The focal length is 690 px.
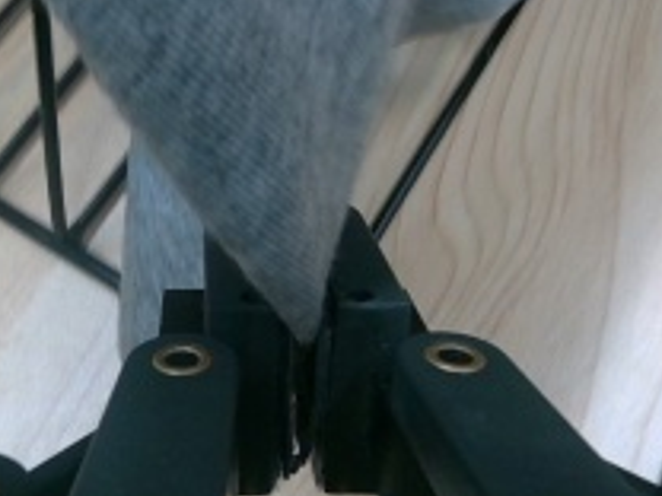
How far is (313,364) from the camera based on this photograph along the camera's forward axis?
90 millimetres

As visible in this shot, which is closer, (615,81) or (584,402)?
(584,402)

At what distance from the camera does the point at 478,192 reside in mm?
167

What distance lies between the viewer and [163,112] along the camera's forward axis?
0.075m

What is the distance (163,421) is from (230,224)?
0.026m

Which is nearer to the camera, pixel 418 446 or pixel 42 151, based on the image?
pixel 418 446

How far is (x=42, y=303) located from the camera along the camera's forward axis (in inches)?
6.23

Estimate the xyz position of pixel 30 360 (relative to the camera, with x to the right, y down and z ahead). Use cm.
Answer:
(-7.0, 2.6, 15.3)

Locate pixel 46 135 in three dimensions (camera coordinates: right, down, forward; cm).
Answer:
(-7.1, -2.8, 16.5)

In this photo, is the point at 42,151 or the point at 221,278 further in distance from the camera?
the point at 42,151

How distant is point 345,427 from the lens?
0.088 metres

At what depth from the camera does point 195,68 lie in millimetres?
74

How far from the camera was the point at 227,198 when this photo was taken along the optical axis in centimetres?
8.1

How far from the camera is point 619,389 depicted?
0.149 m

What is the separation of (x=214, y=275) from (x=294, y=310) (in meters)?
0.011

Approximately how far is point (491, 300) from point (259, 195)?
8.9 centimetres

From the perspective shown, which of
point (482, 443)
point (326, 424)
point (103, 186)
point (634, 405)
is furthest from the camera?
point (103, 186)

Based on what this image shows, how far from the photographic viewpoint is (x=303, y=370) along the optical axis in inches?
3.57

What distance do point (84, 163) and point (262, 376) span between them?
0.109 m

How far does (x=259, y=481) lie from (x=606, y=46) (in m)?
0.146

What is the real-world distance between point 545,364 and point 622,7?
9.5 cm

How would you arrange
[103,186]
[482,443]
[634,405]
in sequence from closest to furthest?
[482,443] → [634,405] → [103,186]

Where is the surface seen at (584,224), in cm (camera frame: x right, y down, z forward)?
(5.5, -0.5, 16.3)
